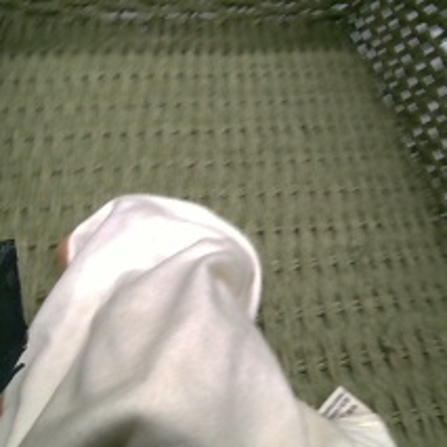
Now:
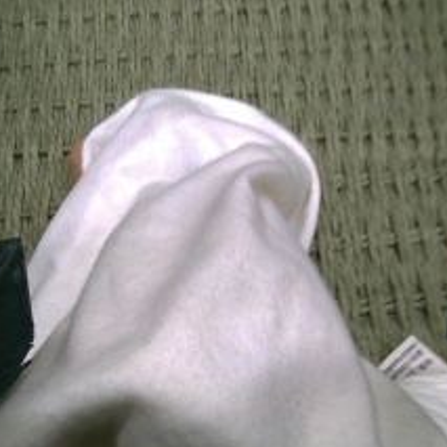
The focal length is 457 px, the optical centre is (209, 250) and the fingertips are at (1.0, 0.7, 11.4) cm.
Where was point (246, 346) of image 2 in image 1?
[211, 383]
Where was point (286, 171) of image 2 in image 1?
[234, 259]
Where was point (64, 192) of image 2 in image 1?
[52, 278]
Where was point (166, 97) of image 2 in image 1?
[137, 202]
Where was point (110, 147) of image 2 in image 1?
[92, 242]
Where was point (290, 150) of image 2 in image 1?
[237, 242]
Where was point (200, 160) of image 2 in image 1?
[167, 252]
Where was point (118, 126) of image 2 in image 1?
[98, 225]
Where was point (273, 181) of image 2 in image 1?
[225, 267]
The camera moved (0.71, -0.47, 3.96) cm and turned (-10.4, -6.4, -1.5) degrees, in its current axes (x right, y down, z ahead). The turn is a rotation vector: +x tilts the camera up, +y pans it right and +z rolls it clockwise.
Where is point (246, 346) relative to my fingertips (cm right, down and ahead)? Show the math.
Same point in image 1: (211, 383)
Lens distortion: small
With the camera's turn undone = (211, 383) rotated by (10.4, 6.4, 1.5) degrees = (259, 298)
Disparity in y = 298 − 346 = -48 px
Pixels from centre = 298 − 250 = 48 px
Depth = (focal length × move down − pixels from centre × move ahead) / disparity = (457 × (-0.47) − 48 × 3.96) / (-48) = (-214.79 − 190.08) / (-48) = -404.87 / (-48) = 8.4 cm
Right of the camera = (x − centre x) × depth / focal length = (246 − 209) × 8.4 / 457 = 0.7 cm
Down from the camera = (y − centre y) × depth / focal length = (346 − 250) × 8.4 / 457 = 1.8 cm
From the fingertips = (right, down, depth) − fingertips = (0.7, 1.8, 8.4) − (1.0, 0.7, 11.4) = (-0.3, 1.1, -3.0) cm
Between the fingers? maybe
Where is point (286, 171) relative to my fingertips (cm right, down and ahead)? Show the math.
Same point in image 1: (234, 259)
Lens distortion: small
With the camera's turn undone = (234, 259) rotated by (10.4, 6.4, 1.5) degrees = (287, 176)
Disparity in y = 176 − 171 = 5 px, too small to triangulate
Depth by eye ≈ 13.0 cm
Right of the camera = (x − centre x) × depth / focal length = (286 − 209) × 13.0 / 457 = 2.2 cm
Down from the camera = (y − centre y) × depth / focal length = (171 − 250) × 13.0 / 457 = -2.2 cm
From the fingertips = (right, down, depth) − fingertips = (2.2, -2.2, 13.0) − (1.0, 0.7, 11.4) = (1.2, -2.9, 1.6) cm
Between the fingers? no
